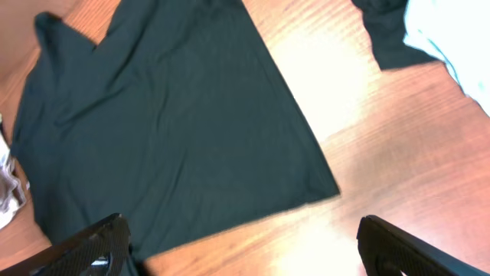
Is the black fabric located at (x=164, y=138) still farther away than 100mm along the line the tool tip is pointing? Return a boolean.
true
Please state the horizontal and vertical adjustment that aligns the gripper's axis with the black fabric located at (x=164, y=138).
left: 139mm, down: 111mm
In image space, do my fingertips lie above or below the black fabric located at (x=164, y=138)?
below
